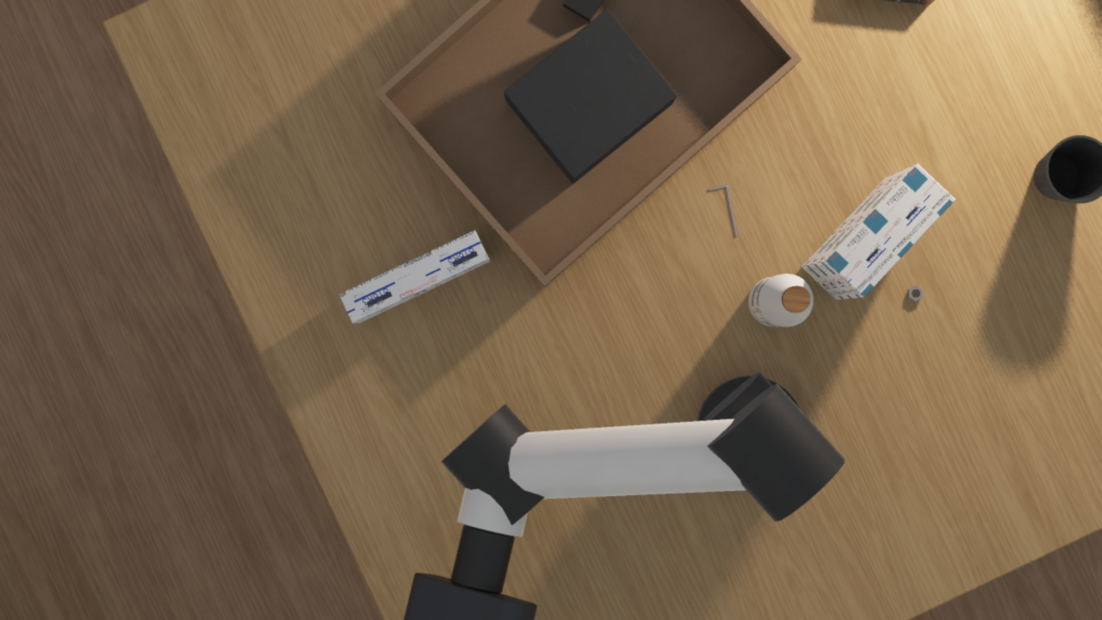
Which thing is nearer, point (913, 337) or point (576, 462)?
point (576, 462)

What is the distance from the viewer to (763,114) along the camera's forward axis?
2430mm

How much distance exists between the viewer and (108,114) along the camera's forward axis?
123.73 inches

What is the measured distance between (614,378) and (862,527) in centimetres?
34.7

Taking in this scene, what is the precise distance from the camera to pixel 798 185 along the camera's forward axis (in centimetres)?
242.9

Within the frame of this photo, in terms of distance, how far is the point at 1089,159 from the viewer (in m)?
2.377

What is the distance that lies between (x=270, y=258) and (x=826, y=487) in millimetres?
722

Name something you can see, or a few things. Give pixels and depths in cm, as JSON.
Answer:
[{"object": "cup", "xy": [1071, 170], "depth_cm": 242.6}]

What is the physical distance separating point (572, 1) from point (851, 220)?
1.379 ft

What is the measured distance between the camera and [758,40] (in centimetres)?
242.8

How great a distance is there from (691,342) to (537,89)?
0.360 metres

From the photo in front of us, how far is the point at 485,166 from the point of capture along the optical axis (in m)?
2.426

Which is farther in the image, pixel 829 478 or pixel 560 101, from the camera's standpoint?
pixel 560 101

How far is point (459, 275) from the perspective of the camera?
94.49 inches

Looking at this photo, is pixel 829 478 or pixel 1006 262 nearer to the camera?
pixel 829 478

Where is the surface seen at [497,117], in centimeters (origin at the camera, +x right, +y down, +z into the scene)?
(-6.5, -23.1, 242.7)

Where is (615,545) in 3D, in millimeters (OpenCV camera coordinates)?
(77, 283, 2426)

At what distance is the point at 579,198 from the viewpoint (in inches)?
95.51
